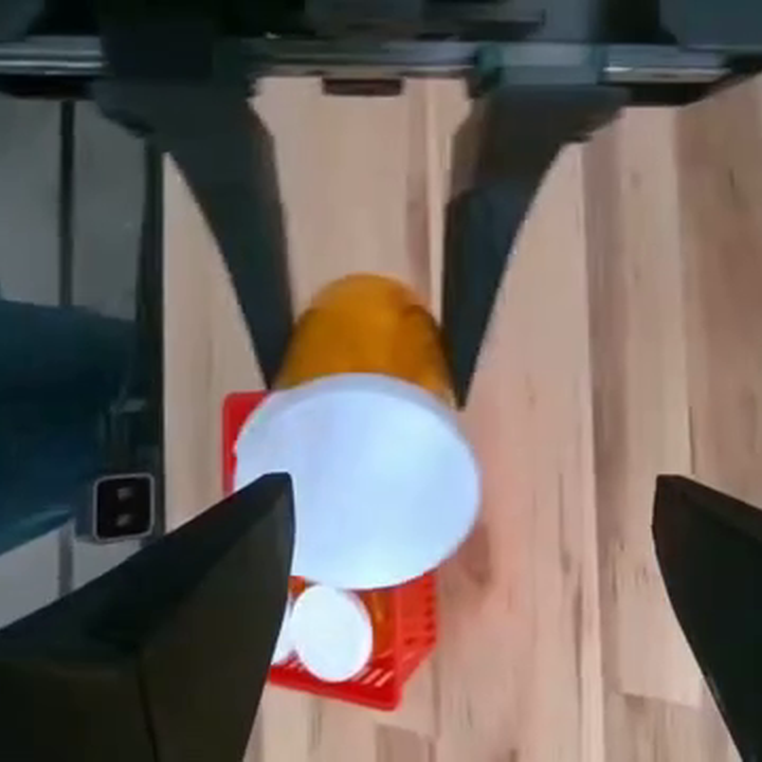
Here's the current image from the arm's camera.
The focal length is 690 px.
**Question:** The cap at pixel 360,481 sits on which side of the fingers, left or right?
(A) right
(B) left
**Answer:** (B)

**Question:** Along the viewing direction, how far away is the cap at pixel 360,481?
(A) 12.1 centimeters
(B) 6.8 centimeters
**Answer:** (A)

